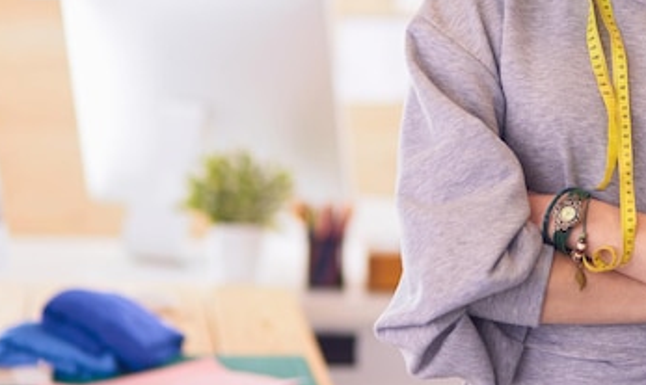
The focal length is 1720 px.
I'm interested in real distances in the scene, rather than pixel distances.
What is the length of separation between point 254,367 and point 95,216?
2.93m

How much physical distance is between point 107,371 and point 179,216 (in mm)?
1060

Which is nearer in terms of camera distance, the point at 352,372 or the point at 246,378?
the point at 246,378

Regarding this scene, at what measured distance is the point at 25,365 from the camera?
2342 millimetres

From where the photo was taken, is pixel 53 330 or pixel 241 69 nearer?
pixel 53 330

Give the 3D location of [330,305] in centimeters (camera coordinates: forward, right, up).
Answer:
(309, 1, -20)

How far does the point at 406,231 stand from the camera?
146 centimetres

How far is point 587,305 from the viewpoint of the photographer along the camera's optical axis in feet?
4.74

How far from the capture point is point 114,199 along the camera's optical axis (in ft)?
11.3

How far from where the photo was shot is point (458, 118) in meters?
1.44

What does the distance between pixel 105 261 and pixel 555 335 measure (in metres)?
2.08

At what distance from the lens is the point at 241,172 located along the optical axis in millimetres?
3186

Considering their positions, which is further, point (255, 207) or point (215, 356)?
point (255, 207)

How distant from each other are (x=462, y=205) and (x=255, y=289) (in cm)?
164

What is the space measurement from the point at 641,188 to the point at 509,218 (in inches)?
5.1

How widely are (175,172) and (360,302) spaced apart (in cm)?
48

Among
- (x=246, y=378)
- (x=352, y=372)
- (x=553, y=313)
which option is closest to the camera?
(x=553, y=313)

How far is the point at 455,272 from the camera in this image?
4.63 ft

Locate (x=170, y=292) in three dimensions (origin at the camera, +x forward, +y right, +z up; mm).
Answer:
(2992, -263, -173)

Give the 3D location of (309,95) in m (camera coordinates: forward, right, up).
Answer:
(3.24, -0.02, 0.18)

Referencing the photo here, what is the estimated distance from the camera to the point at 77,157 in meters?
5.26

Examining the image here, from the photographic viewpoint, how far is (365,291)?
10.4 feet

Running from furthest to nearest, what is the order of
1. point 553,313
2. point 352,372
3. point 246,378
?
point 352,372
point 246,378
point 553,313
